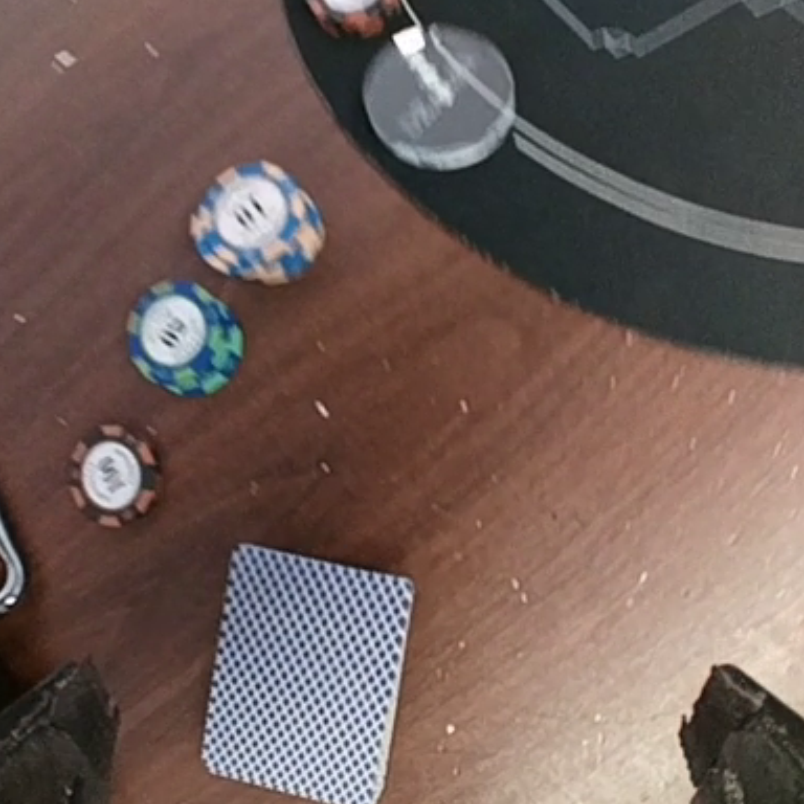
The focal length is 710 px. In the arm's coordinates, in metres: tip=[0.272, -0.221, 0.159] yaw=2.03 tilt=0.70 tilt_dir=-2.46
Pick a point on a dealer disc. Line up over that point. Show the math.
Dealer disc: at (440, 91)
Going straight down, the gripper lands at: (474, 610)
Error right in the image ≈ -0.008 m
Error up in the image ≈ 0.197 m
Image right, in the arm's axes = (cos(yaw), sin(yaw)) = (cos(2.03), sin(2.03)) = (-0.443, 0.896)
Image up, in the arm's axes = (-sin(yaw), cos(yaw)) = (-0.896, -0.443)
Move = error right × image right + error up × image up = -0.008 × (-0.443, 0.896) + 0.197 × (-0.896, -0.443) = (-0.173, -0.094) m
New position = tip + move = (0.272, -0.221) + (-0.173, -0.094) = (0.099, -0.315) m
Length of the move = √((-0.173)² + (-0.094)²) = 0.197 m
Lined up already (within 0.02 m)? 0.197 ≥ 0.02, so no
